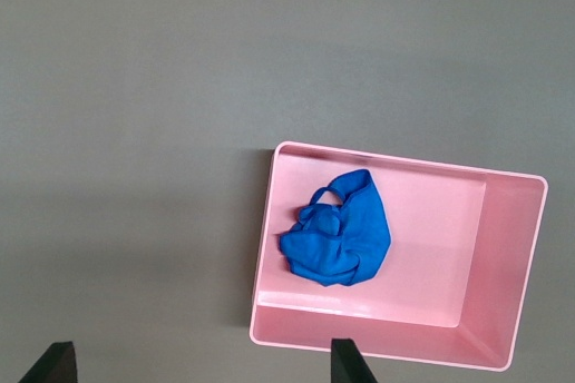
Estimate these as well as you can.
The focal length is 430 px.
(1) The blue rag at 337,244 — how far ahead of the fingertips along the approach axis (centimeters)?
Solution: 38.5 centimeters.
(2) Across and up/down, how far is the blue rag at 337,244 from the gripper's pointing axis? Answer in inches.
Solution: 5.9 inches right / 2.1 inches down.
